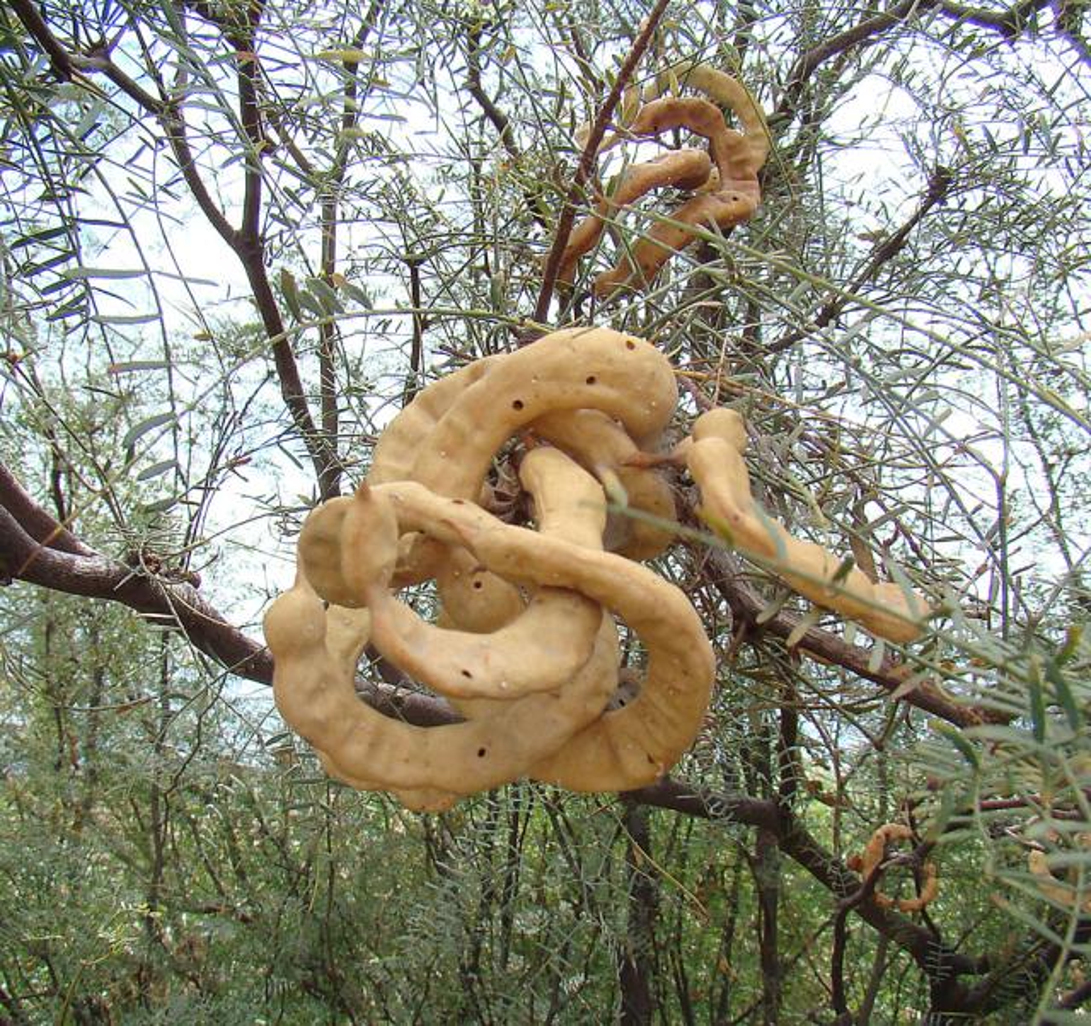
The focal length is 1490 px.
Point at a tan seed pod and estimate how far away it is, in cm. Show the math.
Pixel: (527, 633)
Endpoints: (421, 680), (602, 510)
Size in the image = √((602 − 421)² + (680 − 510)²) = 248 px
True size ≈ 4.3 cm
Distance = focal length × true size ÷ size in the image = 1490 × 4.3 ÷ 248 = 25.8 cm
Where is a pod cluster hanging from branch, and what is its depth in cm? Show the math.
Pixel: (531, 578)
Endpoints: (280, 706), (745, 471)
Size in the image = √((745 − 280)² + (706 − 471)²) = 521 px
True size ≈ 9.8 cm
Distance = focal length × true size ÷ size in the image = 1490 × 9.8 ÷ 521 = 28.0 cm
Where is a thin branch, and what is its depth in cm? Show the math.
Pixel: (870, 265)
Endpoints: (769, 355), (950, 172)
Size in the image = √((950 − 769)² + (355 − 172)²) = 257 px
True size ≈ 8.3 cm
Distance = focal length × true size ÷ size in the image = 1490 × 8.3 ÷ 257 = 48.1 cm
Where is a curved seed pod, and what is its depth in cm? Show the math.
Pixel: (616, 590)
Endpoints: (408, 481), (687, 747)
Size in the image = √((687 − 408)² + (747 − 481)²) = 385 px
True size ≈ 7.1 cm
Distance = focal length × true size ÷ size in the image = 1490 × 7.1 ÷ 385 = 27.5 cm
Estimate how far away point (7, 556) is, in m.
0.444
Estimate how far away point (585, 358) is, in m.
0.296
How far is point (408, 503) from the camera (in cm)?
27.6
